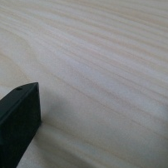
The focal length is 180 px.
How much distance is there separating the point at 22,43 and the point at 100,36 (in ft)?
0.182

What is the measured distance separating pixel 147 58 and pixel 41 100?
0.239 ft

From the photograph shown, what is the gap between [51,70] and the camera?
11.7cm

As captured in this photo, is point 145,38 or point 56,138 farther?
point 145,38

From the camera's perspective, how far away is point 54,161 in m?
0.092

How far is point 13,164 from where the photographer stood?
69mm

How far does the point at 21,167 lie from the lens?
0.092 m

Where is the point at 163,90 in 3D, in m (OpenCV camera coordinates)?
(0.048, 0.004, 0.106)

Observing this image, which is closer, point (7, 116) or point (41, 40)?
point (7, 116)

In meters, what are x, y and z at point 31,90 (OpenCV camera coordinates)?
(-0.023, 0.003, 0.080)

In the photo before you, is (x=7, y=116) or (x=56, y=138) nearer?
(x=7, y=116)

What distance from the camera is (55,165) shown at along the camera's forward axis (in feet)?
0.300

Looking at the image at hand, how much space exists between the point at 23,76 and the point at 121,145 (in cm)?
7.2

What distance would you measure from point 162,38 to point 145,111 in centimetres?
5.7

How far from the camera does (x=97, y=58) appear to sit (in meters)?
0.120

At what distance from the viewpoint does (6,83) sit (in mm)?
115

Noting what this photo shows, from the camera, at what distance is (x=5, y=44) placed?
0.129 metres
